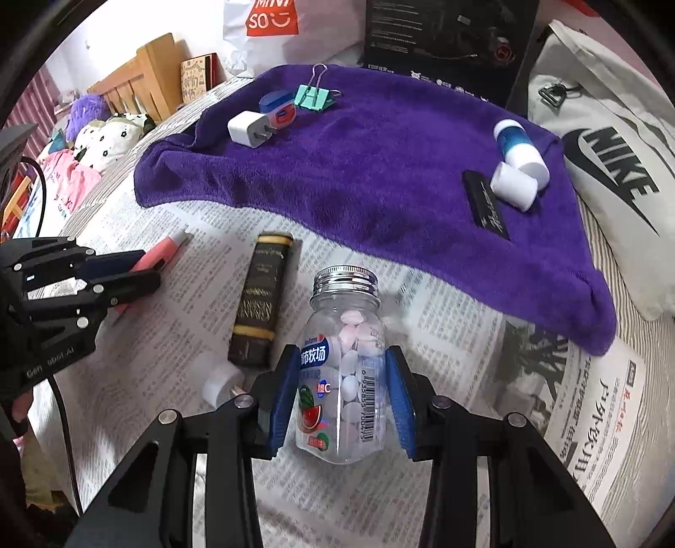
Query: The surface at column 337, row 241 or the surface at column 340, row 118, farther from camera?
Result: the surface at column 340, row 118
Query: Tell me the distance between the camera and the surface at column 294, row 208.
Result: 14.8cm
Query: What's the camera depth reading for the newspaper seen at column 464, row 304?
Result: 13.6cm
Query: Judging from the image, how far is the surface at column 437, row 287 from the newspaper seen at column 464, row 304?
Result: 1.9cm
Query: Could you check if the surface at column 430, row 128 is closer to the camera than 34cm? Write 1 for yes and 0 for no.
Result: 1
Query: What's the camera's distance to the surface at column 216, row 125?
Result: 18.9cm
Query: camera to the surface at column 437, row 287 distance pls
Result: 14.1cm
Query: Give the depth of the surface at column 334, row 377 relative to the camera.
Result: 8.5cm
